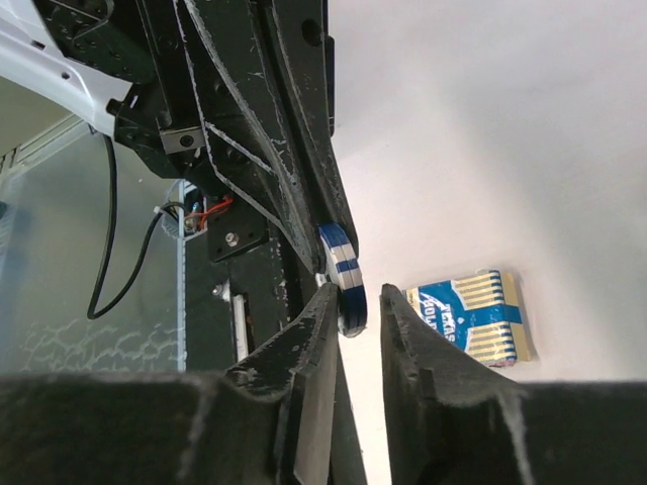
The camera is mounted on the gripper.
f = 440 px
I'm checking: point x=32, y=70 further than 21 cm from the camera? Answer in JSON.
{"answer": true}

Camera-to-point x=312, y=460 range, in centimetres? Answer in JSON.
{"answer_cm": 5.8}

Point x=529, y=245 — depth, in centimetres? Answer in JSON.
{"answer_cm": 31.6}

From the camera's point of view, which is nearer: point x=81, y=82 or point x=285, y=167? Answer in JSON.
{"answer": "point x=285, y=167"}

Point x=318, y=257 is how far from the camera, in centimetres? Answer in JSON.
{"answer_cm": 15.0}

